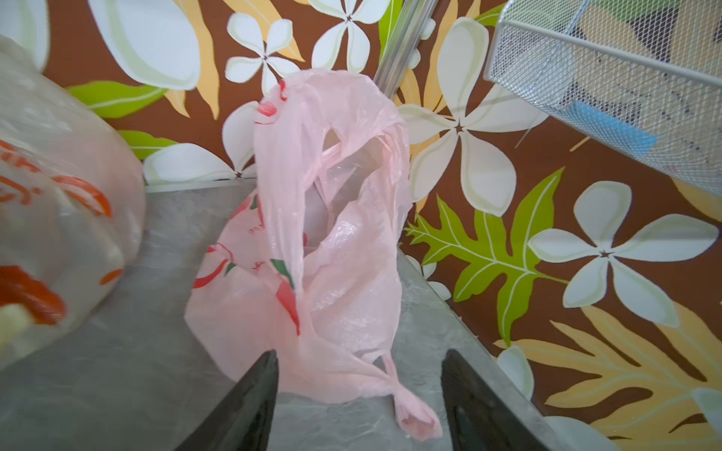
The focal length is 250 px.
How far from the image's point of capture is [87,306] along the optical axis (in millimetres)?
185

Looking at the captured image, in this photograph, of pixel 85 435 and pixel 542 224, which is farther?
pixel 542 224

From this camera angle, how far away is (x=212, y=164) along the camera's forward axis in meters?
0.365

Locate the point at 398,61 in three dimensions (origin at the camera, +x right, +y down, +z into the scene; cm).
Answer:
(6.5, -24.8, 41.5)

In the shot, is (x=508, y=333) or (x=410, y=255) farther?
(x=410, y=255)

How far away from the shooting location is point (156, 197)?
29.8cm

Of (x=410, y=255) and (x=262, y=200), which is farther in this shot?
(x=410, y=255)

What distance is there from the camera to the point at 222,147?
1.177 feet

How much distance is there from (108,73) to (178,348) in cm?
25.0

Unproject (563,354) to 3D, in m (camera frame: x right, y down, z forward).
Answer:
(0.273, 0.165, 0.337)

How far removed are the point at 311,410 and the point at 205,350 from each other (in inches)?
4.05

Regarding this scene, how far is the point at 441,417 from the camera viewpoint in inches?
10.26

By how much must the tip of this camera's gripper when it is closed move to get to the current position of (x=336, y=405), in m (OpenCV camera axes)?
(-0.020, 0.104, 0.134)

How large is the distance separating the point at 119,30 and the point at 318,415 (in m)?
0.365

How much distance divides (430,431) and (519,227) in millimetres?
258

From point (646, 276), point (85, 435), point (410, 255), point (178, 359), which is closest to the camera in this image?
point (85, 435)

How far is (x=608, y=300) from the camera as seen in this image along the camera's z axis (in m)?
0.292

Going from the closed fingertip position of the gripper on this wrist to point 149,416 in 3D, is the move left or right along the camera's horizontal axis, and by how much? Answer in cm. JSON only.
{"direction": "left", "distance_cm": 14.6}

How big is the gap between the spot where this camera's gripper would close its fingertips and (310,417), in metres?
0.163

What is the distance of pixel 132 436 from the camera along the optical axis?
0.547ft

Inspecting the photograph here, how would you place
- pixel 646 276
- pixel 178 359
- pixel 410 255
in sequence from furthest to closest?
pixel 410 255, pixel 646 276, pixel 178 359

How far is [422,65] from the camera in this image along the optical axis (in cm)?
41.4

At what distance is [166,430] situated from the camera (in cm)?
17.5

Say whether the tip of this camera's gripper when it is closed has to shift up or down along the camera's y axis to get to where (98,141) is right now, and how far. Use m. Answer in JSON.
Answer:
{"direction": "up", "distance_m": 0.110}

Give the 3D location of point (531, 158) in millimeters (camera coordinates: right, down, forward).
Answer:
(221, -78, 323)

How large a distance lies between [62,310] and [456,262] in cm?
44.6

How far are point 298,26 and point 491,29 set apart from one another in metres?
0.253
